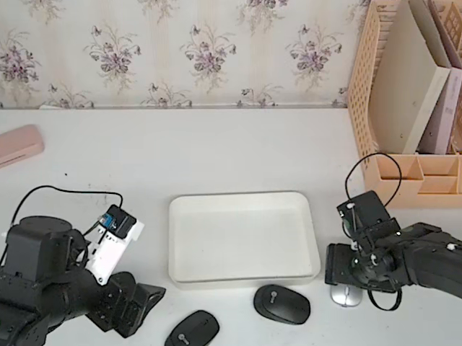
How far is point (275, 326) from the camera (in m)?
0.90
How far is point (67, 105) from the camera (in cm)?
125.9
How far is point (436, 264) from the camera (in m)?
0.62
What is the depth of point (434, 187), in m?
1.03
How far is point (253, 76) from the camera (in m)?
1.22
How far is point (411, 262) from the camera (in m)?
0.65
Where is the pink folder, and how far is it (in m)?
(438, 138), 1.002 m
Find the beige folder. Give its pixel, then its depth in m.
(410, 66), 1.003 m
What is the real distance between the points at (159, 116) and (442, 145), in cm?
62.6
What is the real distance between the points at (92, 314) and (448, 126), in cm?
70.1
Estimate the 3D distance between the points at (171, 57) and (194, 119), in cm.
16.2
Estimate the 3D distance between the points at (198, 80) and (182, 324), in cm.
56.9
